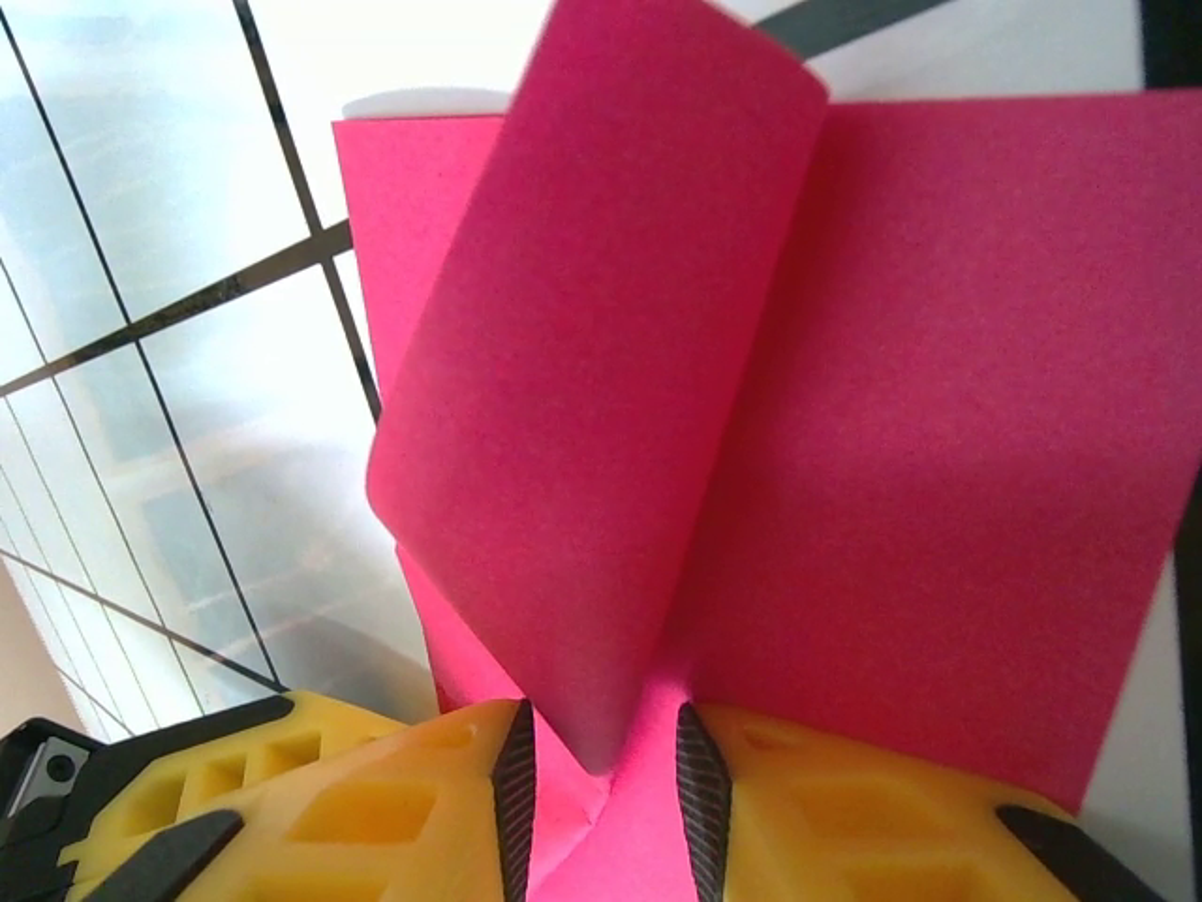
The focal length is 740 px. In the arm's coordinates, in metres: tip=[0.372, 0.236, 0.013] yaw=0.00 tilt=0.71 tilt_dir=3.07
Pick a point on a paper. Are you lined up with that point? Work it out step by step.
Paper: pixel (832, 455)
Spot straight below the gripper: (616, 732)
Gap right in the image ≈ 0.022 m
Gap up in the image ≈ 0.043 m
Image right, in the arm's axes = (cos(yaw), sin(yaw)) = (cos(0.00), sin(0.00)) = (1.000, 0.000)
Image up, in the arm's axes = (-sin(yaw), cos(yaw)) = (0.000, 1.000)
Move = gap right × image right + gap up × image up = 0.022 × (1.000, 0.000) + 0.043 × (0.000, 1.000) = (0.022, 0.043) m
Target = tip + move = (0.372, 0.236) + (0.022, 0.043) = (0.394, 0.279) m
Distance to move = √(0.022² + 0.043²) = 0.048 m
Lined up (within 0.02 m)? 0.048 ≥ 0.02, so no
